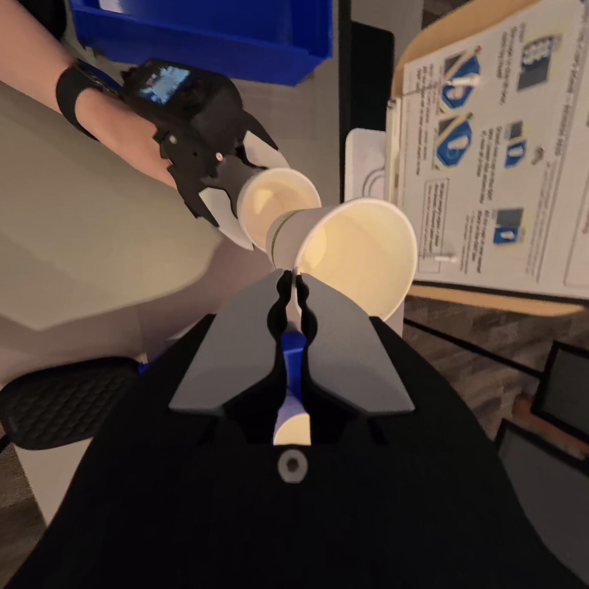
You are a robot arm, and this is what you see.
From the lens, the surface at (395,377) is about 72 millimeters away.
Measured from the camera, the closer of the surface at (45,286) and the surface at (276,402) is the surface at (276,402).
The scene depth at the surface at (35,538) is 1077 millimeters.
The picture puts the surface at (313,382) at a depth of 70 millimeters.
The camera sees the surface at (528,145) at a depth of 259 millimeters.
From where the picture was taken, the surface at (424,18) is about 1231 millimeters away.
